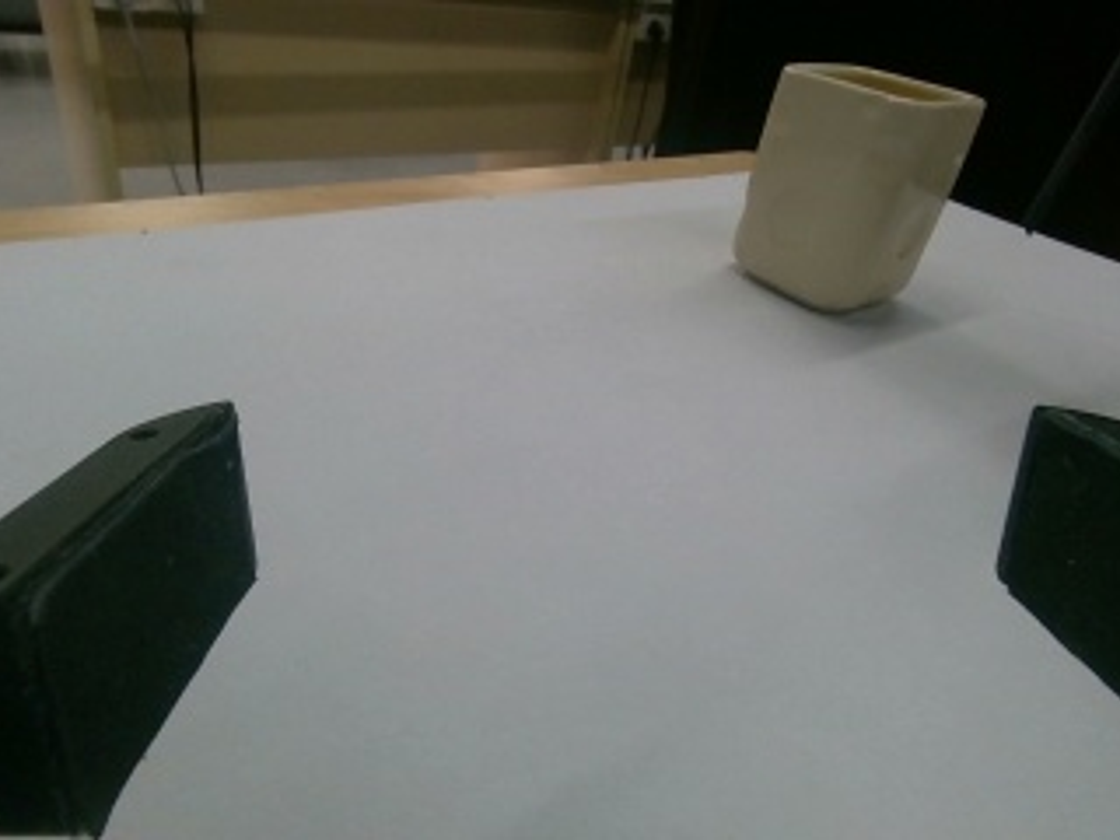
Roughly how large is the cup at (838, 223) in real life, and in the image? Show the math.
Physical size ~ 13.3 cm
Edge pixels: (811, 305), (887, 76)
Size in the image = sqrt((887 - 811)**2 + (305 - 76)**2) = 241 px
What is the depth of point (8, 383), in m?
0.252
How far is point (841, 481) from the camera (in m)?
0.277
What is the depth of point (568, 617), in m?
0.204
